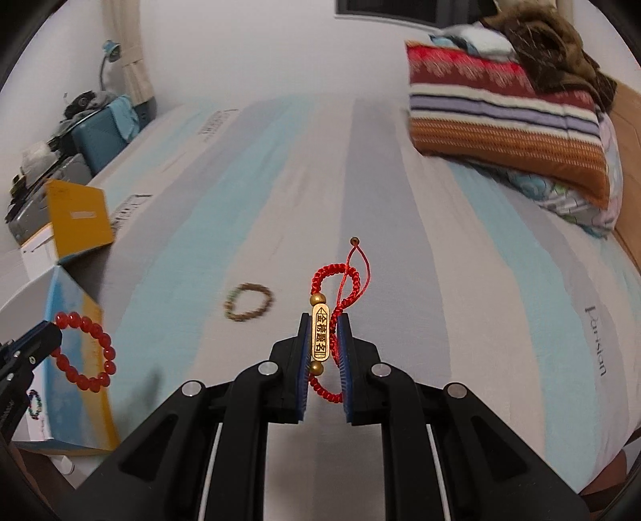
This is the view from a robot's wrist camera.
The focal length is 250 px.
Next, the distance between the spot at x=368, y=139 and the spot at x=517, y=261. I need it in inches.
20.6 inches.
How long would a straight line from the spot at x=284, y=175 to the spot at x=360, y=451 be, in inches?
20.3 inches.
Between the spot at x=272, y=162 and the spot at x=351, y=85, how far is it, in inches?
24.9 inches.
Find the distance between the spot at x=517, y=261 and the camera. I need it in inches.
13.8 inches.
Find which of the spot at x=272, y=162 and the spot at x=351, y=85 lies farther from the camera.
The spot at x=351, y=85.
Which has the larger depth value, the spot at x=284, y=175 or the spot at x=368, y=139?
The spot at x=368, y=139.
